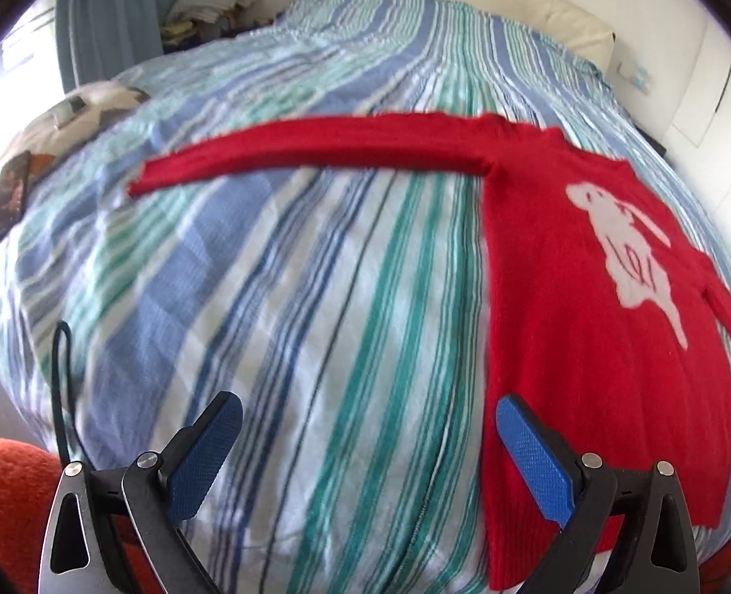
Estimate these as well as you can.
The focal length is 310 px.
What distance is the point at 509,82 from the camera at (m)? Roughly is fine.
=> 0.58 m
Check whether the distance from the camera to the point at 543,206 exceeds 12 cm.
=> yes
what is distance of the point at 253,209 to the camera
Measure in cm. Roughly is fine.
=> 19 cm
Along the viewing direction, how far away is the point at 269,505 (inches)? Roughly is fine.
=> 4 in
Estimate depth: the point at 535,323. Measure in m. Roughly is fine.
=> 0.16 m
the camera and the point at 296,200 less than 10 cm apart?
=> no
